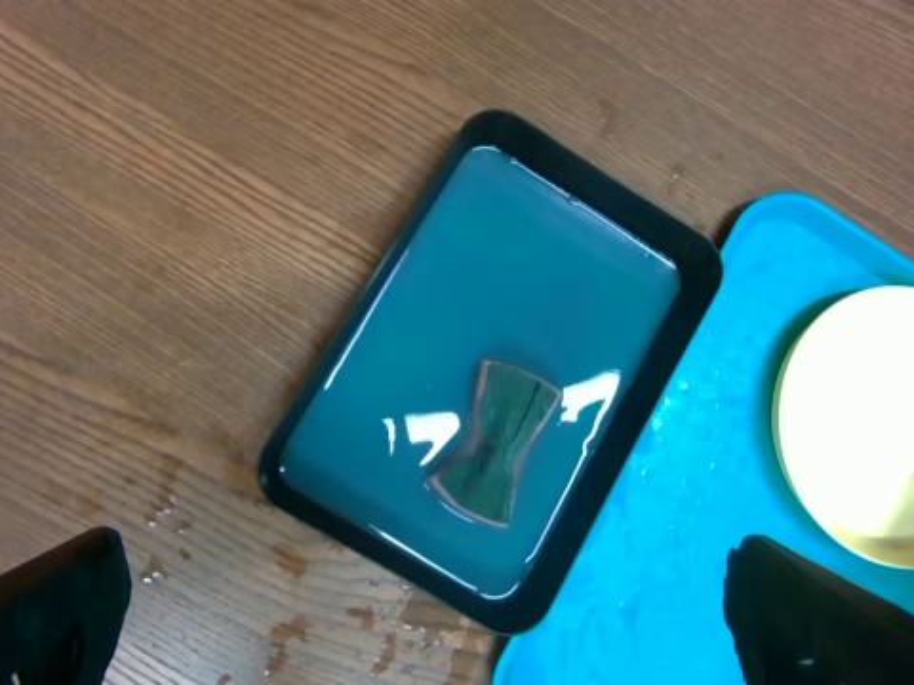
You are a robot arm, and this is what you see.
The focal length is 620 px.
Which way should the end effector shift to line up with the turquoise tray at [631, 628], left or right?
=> My answer: right.
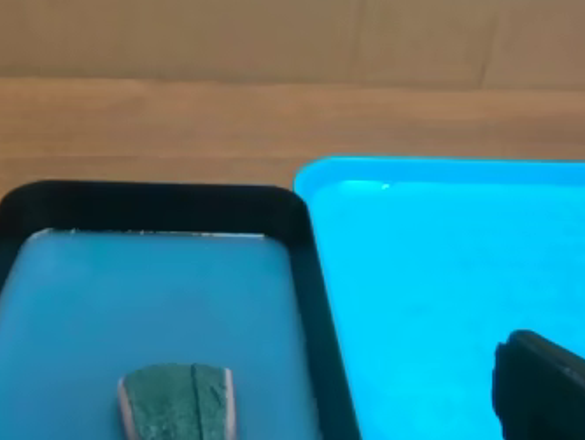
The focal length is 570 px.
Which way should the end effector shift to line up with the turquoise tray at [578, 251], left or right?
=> My answer: right.
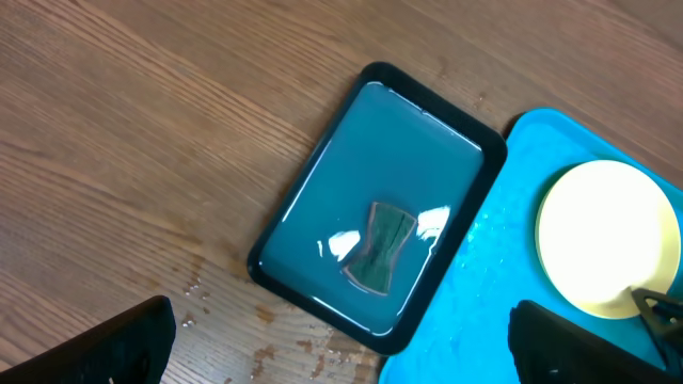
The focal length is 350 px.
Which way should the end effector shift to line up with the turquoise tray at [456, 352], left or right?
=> My answer: right.
